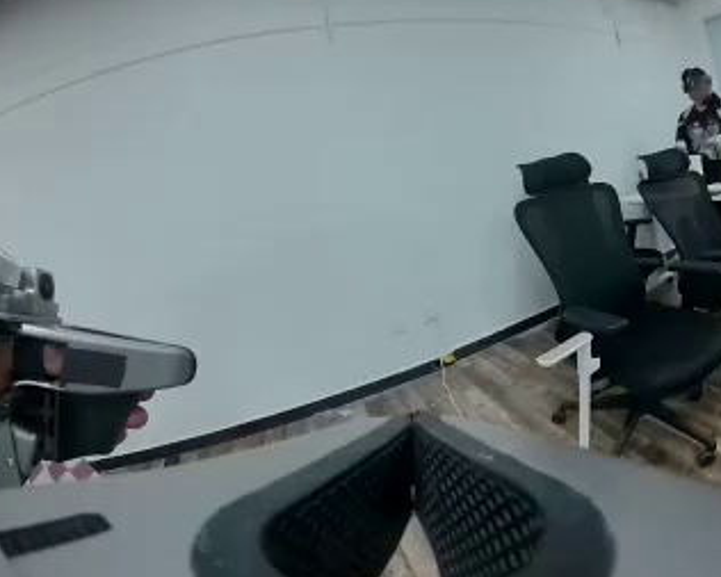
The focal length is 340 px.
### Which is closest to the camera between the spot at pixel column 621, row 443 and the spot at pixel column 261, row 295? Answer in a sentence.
The spot at pixel column 621, row 443 is closest.

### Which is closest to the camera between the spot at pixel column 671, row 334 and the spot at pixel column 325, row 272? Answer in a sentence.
The spot at pixel column 671, row 334 is closest.

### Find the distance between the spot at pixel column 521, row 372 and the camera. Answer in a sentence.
The camera is 1.76 meters from the spot at pixel column 521, row 372.

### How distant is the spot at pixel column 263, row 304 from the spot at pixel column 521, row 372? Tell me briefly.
Close to 1.44 meters.

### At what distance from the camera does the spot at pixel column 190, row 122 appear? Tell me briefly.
1.57 meters or so.

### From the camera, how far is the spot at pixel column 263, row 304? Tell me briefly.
Depth: 1.82 meters.

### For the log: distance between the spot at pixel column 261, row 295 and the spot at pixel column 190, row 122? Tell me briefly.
Roughly 0.96 meters.

